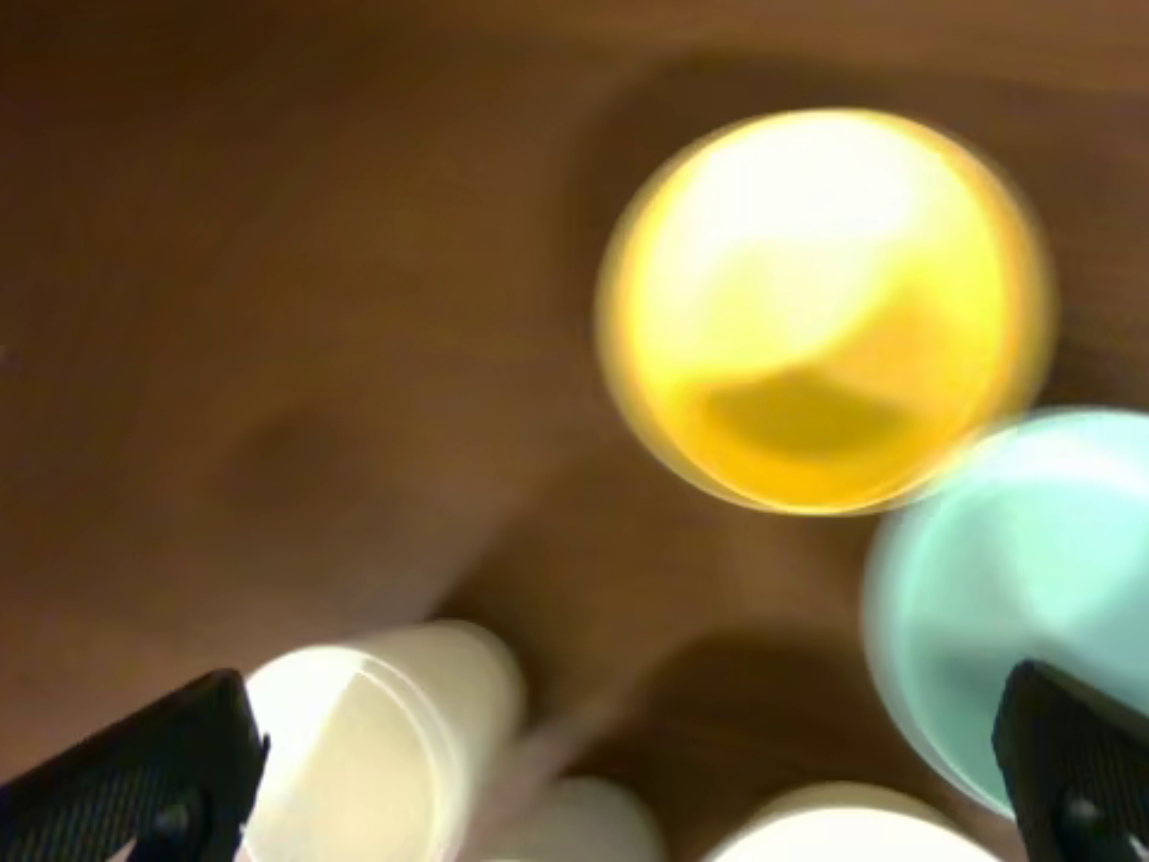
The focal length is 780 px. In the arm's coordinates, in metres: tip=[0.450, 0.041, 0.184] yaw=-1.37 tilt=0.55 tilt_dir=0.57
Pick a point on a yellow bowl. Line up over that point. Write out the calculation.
Yellow bowl: pixel (822, 290)
Spot straight below the gripper: (749, 552)
Error right in the picture ≈ 0.027 m
Error up in the picture ≈ 0.093 m
Picture right, in the arm's axes = (cos(yaw), sin(yaw)) = (cos(-1.37), sin(-1.37)) = (0.199, -0.980)
Picture up, in the arm's axes = (-sin(yaw), cos(yaw)) = (0.980, 0.199)
Move = error right · picture right + error up · picture up = 0.027 · (0.199, -0.980) + 0.093 · (0.980, 0.199) = (0.097, -0.008) m
Goal = tip + move = (0.450, 0.041) + (0.097, -0.008) = (0.547, 0.033) m
Distance to move = √(0.097² + (-0.008)²) = 0.097 m
Already lined up (within 0.02 m)? 0.097 ≥ 0.02, so no
